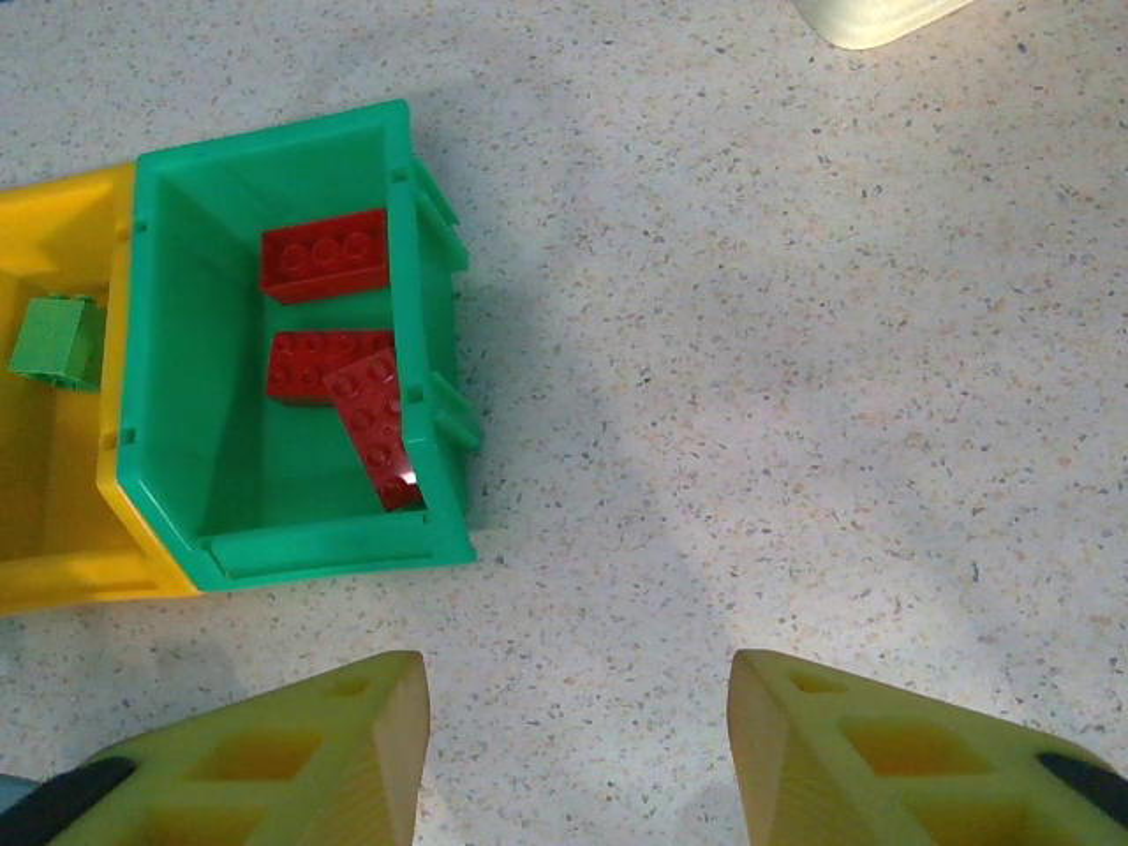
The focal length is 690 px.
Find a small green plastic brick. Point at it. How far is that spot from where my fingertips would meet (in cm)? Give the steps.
Where the fingertips would meet: at (576, 686), depth ≈ 9.3 cm
Small green plastic brick: at (60, 339), depth ≈ 32.8 cm
Forward = object depth - fingertip depth = 32.8 - 9.3 = 23.5 cm
Right of the fingertips ≈ -24.5 cm
Down from the fingertips ≈ -7.8 cm
Straight-line distance = sqrt(forward^2 + right^2 + down^2) = sqrt(23.5^2 + (-24.5)^2 + (-7.8)^2) = 34.8 cm
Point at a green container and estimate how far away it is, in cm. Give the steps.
Location: (252, 485)
Edge pixels: (273, 128), (309, 576)
Apparent size = sqrt((309 - 273)^2 + (576 - 128)^2) = 449 px
Real size ≈ 18.7 cm
Distance = focal length * real size / apparent size = 690 * 18.7 / 449 = 28.7 cm
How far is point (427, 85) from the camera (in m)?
0.369
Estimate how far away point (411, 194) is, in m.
0.262
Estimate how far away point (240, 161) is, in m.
0.289
